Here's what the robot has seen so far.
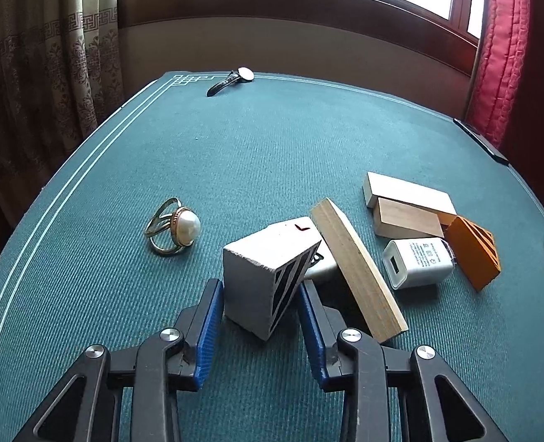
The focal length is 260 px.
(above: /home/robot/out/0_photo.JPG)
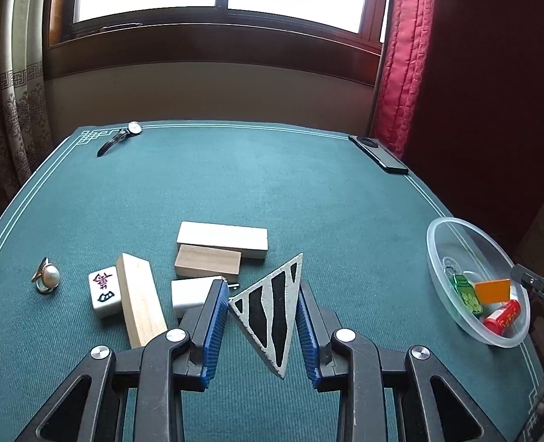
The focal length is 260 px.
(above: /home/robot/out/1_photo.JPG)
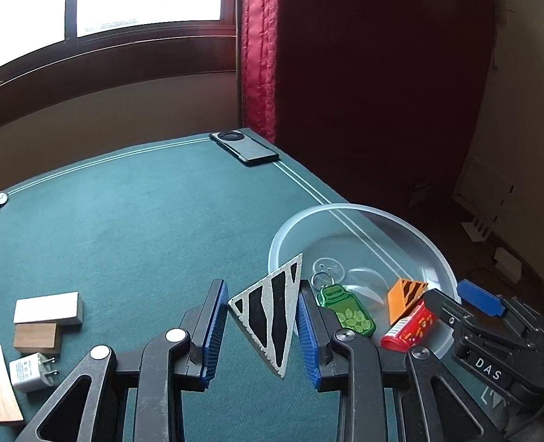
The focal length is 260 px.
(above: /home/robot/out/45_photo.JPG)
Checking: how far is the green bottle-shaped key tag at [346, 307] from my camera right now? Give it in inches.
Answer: 8.9 inches
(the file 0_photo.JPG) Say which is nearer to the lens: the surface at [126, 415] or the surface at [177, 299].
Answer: The surface at [126, 415]
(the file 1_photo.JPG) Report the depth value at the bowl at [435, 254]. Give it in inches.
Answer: 10.2 inches
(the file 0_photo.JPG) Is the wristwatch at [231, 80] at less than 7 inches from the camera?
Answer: No
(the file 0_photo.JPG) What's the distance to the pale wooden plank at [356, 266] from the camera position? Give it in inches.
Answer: 5.0 inches
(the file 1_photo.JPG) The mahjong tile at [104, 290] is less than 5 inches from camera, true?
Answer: No
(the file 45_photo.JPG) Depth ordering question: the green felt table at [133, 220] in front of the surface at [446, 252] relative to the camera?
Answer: Yes
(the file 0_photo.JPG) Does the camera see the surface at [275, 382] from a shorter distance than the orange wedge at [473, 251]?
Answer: Yes
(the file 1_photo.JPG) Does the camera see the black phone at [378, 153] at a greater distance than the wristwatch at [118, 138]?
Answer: Yes
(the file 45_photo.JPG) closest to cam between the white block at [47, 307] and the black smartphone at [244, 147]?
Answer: The white block
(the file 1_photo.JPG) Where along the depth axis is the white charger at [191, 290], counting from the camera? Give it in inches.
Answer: 7.7 inches
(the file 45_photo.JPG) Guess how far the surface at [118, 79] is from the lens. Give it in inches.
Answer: 19.5 inches
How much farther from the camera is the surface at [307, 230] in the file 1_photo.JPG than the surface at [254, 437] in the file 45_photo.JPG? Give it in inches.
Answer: 6.4 inches
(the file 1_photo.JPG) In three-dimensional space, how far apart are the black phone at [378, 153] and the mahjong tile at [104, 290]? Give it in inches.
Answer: 22.4 inches
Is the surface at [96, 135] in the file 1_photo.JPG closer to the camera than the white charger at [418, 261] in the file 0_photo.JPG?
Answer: No
